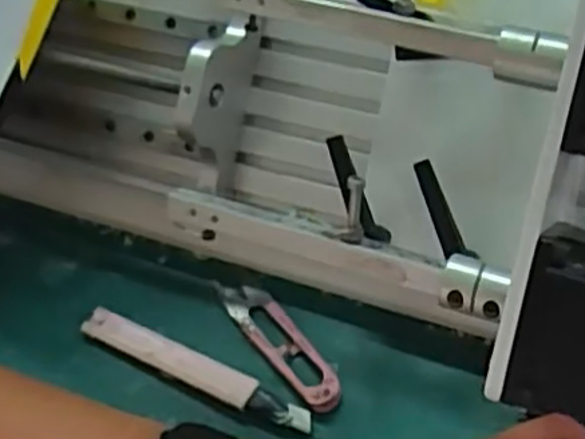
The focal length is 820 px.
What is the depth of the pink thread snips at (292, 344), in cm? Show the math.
Opposite edges: (217, 282), (327, 413)
Actual span across the line of sight ≈ 8.6 cm
Span in pixels = √((327 - 217)² + (413 - 282)²) = 171 px
Distance = focal length × actual span / span in pixels = 820 × 8.6 / 171 = 41.2 cm
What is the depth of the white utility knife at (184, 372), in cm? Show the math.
Opposite edges: (85, 320), (312, 427)
Actual span across the line of sight ≈ 12.2 cm
Span in pixels = √((312 - 85)² + (427 - 320)²) = 251 px
Distance = focal length × actual span / span in pixels = 820 × 12.2 / 251 = 39.9 cm
